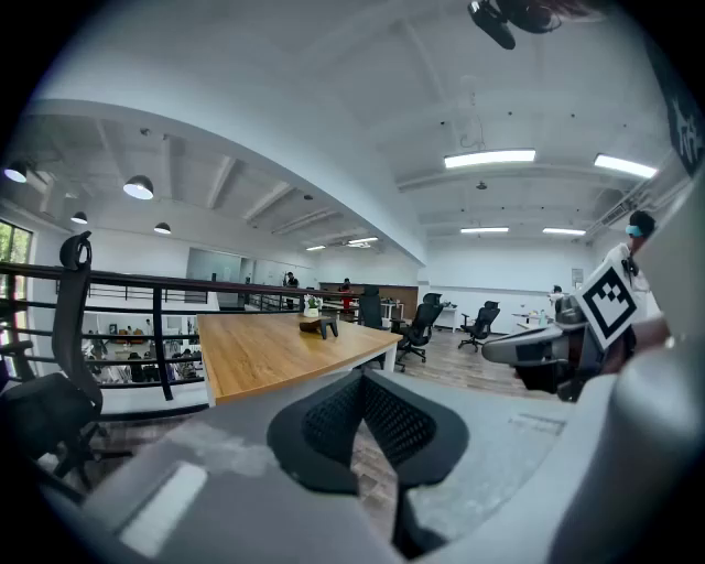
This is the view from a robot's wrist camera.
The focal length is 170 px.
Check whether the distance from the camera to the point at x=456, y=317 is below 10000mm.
yep
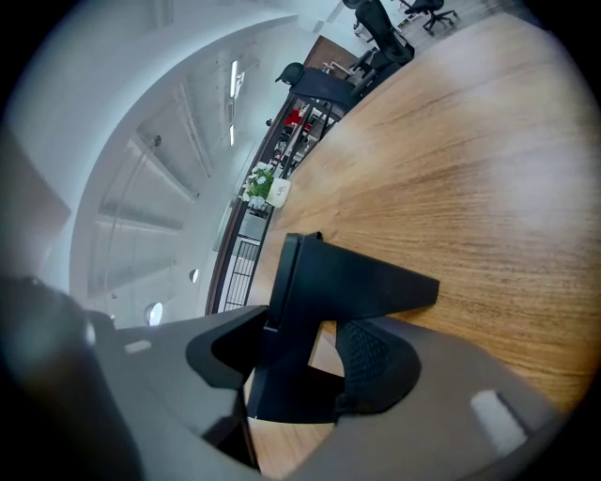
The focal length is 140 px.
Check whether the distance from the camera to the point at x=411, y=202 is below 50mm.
nope
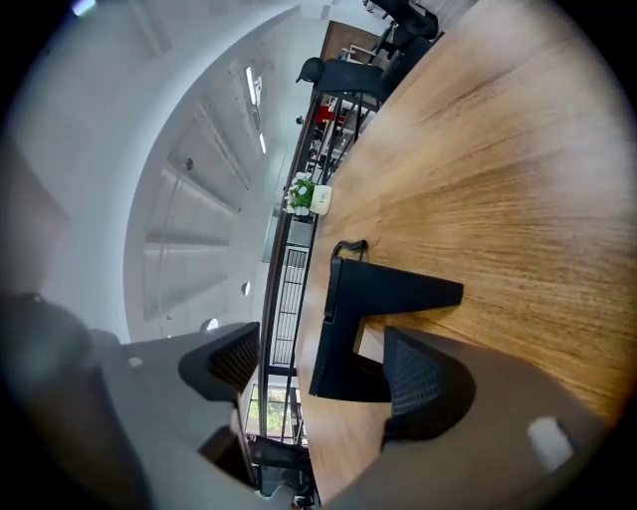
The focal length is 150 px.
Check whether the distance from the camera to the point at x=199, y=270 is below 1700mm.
nope
